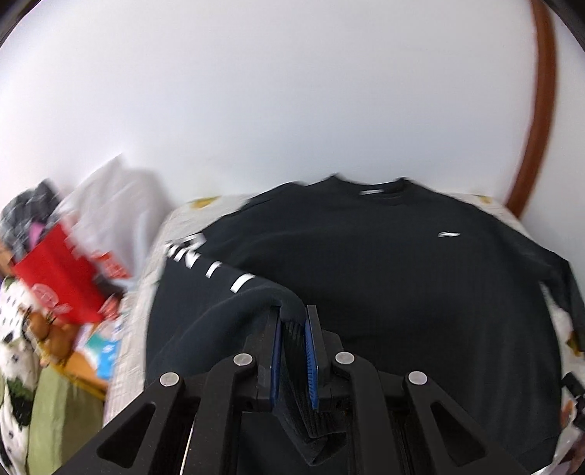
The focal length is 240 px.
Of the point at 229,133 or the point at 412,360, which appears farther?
the point at 229,133

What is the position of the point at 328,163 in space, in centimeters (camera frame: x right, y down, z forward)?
(8.0, -16.8, 51.7)

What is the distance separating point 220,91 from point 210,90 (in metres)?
0.022

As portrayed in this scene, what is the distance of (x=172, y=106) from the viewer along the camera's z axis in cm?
40.0

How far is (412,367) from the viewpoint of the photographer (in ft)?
0.668

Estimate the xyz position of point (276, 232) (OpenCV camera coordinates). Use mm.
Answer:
(-23, -7, 342)

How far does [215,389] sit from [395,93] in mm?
556

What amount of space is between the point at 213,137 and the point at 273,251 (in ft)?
1.027

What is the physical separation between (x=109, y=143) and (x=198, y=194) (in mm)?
282

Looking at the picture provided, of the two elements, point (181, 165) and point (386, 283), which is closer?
point (386, 283)

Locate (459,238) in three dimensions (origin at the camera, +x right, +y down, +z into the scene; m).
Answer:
(0.299, -0.003, 0.350)

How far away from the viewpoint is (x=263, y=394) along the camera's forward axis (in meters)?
0.066

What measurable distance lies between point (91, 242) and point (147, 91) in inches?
13.77

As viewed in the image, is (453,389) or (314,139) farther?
(314,139)

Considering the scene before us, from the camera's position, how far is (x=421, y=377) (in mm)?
65

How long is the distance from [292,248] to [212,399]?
25.9cm

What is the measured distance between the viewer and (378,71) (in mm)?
379

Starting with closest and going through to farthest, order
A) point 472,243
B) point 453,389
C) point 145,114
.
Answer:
point 453,389
point 472,243
point 145,114

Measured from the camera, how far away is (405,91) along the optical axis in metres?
0.405

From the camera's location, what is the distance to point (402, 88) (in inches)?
15.73

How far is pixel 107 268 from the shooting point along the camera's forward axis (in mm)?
437

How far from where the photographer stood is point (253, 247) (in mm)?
310

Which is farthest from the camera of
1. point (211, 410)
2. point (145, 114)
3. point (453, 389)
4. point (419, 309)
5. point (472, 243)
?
point (145, 114)
